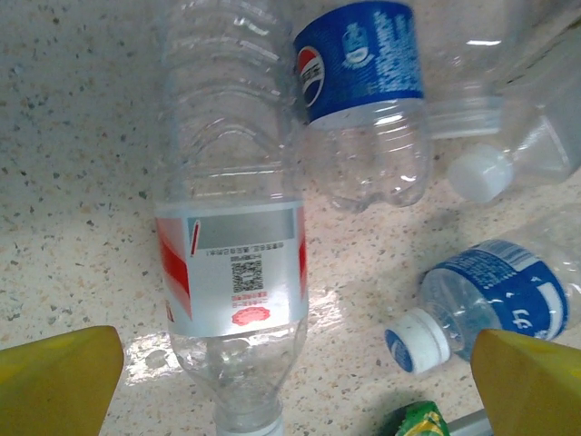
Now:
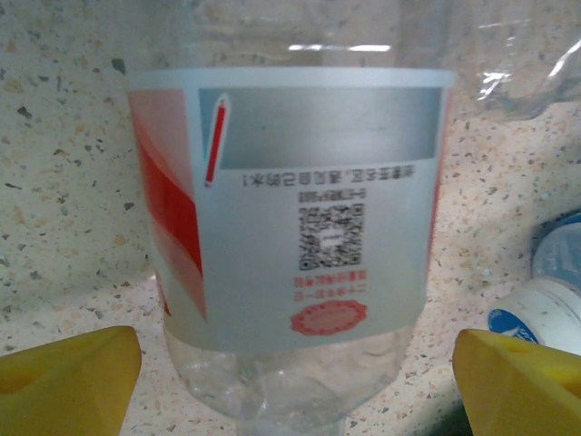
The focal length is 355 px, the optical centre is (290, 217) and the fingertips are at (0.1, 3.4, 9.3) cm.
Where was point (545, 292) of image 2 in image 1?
[411, 314]
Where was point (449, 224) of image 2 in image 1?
[355, 276]
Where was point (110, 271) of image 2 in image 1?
[131, 315]
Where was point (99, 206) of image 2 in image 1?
[127, 274]
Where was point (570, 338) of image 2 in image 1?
[423, 342]
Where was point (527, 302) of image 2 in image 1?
[400, 321]
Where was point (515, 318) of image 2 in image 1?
[394, 333]
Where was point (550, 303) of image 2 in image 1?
[413, 321]
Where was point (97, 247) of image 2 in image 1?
[124, 300]
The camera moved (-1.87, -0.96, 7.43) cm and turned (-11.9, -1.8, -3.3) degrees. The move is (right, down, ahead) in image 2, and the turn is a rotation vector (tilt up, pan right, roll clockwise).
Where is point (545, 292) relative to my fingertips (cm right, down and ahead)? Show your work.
Same point in image 1: (411, 314)
Lens distortion: small
With the camera's turn undone = (411, 314) rotated by (11.9, 1.8, 3.3) degrees = (415, 245)
Disparity in x = 415 - 545 = -130 px
Pixels from centre = 415 - 290 = 125 px
Depth = (focal length × move right - pixels from centre × move ahead) / disparity = (355 × (-1.87) - 125 × 7.43) / (-130) = (-663.85 - 928.75) / (-130) = -1592.6 / (-130) = 12.3 cm
Right of the camera = (x - centre x) × depth / focal length = (545 - 290) × 12.3 / 355 = 8.8 cm
Down from the camera = (y - centre y) × depth / focal length = (292 - 217) × 12.3 / 355 = 2.6 cm
Offset = (right, down, depth) - fingertips = (8.8, 2.6, 12.3) - (0.1, 3.4, 9.3) = (8.7, -0.8, 3.0) cm
Is that point where the fingertips would close? no
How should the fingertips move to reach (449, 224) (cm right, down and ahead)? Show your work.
Same point in image 1: (355, 276)
Lens distortion: small
With the camera's turn undone = (355, 276) rotated by (11.9, 1.8, 3.3) degrees = (364, 206)
Disparity in x = 364 - 449 = -85 px
Pixels from centre = 364 - 290 = 74 px
Depth = (focal length × move right - pixels from centre × move ahead) / disparity = (355 × (-1.87) - 74 × 7.43) / (-85) = (-663.85 - 549.82) / (-85) = -1213.67 / (-85) = 14.3 cm
Right of the camera = (x - centre x) × depth / focal length = (449 - 290) × 14.3 / 355 = 6.4 cm
Down from the camera = (y - centre y) × depth / focal length = (224 - 217) × 14.3 / 355 = 0.3 cm
Offset = (right, down, depth) - fingertips = (6.4, 0.3, 14.3) - (0.1, 3.4, 9.3) = (6.3, -3.1, 5.0) cm
Is that point where the fingertips would close? no
